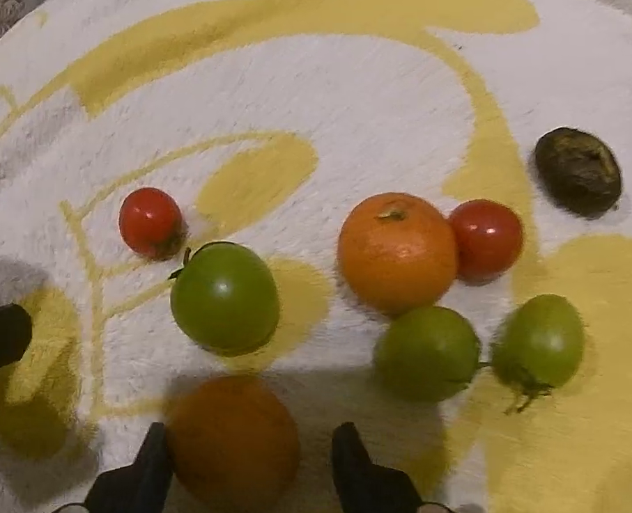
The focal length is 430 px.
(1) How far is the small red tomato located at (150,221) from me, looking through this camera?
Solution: 15.0 centimetres.
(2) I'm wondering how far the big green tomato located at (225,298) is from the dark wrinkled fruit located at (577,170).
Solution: 14.1 centimetres.
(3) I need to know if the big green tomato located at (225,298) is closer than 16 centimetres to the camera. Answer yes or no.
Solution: Yes.
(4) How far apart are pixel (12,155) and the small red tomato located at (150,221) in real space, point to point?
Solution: 13.9 centimetres.
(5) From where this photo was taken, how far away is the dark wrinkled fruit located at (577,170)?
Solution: 14.4 centimetres.
